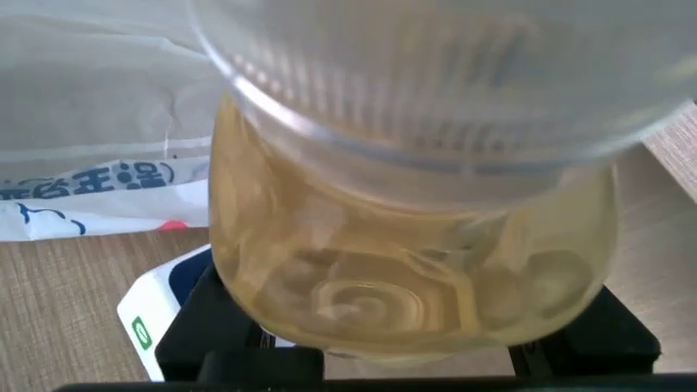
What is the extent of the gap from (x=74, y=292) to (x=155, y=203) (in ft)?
0.229

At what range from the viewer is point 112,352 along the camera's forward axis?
21.1cm

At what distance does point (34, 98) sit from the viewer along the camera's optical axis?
0.827ft

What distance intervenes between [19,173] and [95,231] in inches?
3.32

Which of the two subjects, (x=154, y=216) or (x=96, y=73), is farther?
(x=96, y=73)

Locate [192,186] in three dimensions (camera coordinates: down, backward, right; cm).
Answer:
(-0.5, -25.9, -11.2)

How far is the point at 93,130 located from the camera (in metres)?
0.273

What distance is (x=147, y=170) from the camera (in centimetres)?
27.7

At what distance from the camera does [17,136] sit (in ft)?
0.791

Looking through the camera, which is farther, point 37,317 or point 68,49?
point 68,49

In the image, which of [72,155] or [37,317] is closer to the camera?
[37,317]

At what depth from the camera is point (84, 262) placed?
0.228m

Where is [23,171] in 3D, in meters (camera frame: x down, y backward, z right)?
(-0.014, -0.233, -0.213)

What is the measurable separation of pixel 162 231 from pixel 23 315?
0.088 meters

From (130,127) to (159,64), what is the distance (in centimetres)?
6.2

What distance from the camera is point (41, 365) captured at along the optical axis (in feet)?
0.632

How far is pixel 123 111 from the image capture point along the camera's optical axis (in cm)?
29.0

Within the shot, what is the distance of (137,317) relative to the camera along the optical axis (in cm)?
19.8

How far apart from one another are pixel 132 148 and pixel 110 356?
157mm

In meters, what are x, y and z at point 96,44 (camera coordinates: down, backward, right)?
(-0.118, -0.279, -0.197)

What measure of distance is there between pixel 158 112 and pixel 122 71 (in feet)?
0.132
